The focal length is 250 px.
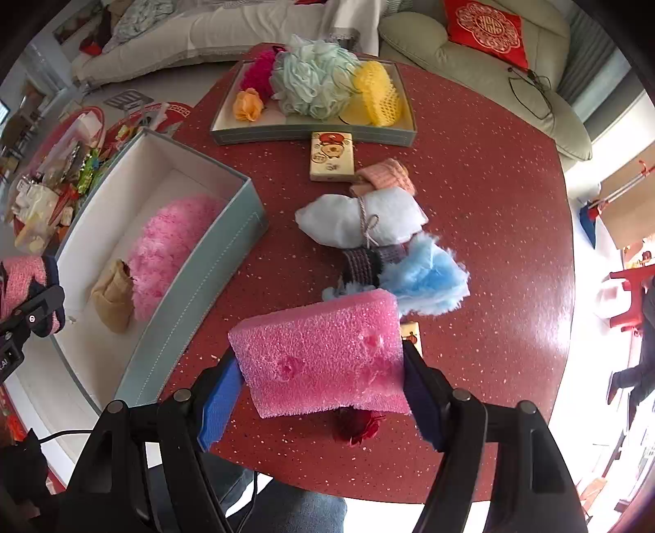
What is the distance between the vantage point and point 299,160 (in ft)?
1.04

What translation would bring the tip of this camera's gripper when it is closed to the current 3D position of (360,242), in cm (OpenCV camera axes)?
(3.8, -7.3, 11.2)

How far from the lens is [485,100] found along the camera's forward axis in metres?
0.36

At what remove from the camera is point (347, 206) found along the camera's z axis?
226mm

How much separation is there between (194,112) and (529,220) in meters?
0.62

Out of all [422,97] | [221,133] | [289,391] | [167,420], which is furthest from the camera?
[422,97]

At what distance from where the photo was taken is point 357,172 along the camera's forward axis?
0.889 ft

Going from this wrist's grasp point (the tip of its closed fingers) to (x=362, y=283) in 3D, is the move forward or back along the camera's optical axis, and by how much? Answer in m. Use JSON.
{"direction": "forward", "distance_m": 0.107}

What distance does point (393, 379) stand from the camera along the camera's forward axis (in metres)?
0.10

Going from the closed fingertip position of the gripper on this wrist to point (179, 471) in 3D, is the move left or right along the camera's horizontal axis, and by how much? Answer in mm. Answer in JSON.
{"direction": "left", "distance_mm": 37}

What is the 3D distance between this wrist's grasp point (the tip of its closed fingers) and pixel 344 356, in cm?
3.4

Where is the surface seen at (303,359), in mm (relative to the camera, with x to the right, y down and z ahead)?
(-7, 32, 98)

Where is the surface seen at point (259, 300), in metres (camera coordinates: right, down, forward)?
(-0.070, 0.023, 0.281)

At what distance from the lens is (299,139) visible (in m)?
0.32

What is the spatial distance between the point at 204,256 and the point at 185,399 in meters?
0.16

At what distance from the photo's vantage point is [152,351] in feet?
0.65

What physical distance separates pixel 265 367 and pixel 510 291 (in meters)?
0.34

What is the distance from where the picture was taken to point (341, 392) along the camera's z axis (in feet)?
0.33

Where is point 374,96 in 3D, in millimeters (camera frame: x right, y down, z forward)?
(67, -230, 250)

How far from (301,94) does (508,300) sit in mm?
390

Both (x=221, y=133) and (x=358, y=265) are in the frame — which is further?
(x=221, y=133)

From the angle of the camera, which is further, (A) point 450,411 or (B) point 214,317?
(B) point 214,317

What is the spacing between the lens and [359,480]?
0.23m

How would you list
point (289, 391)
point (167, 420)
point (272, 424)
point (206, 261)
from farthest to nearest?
point (272, 424) → point (206, 261) → point (289, 391) → point (167, 420)

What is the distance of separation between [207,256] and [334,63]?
28.3 cm

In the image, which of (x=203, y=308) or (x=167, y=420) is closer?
(x=167, y=420)

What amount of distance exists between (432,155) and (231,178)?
0.951 feet
